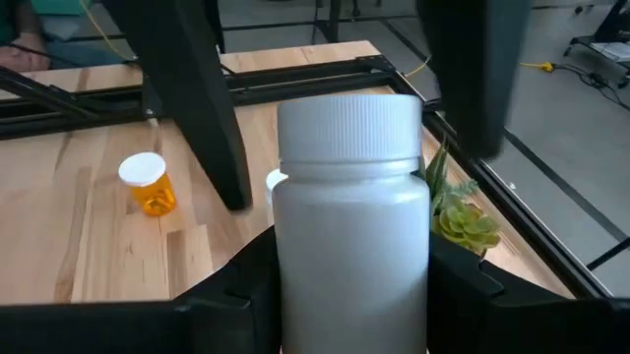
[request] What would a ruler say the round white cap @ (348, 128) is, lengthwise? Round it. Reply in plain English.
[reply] The physical length of the round white cap @ (348, 128) comes to roughly 0.03 m.
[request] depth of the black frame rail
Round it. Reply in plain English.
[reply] Judging by eye, the black frame rail is 0.56 m from the camera.
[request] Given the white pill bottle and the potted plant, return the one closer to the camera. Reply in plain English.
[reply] The white pill bottle and the potted plant differ in depth, and the closer of them is the white pill bottle.
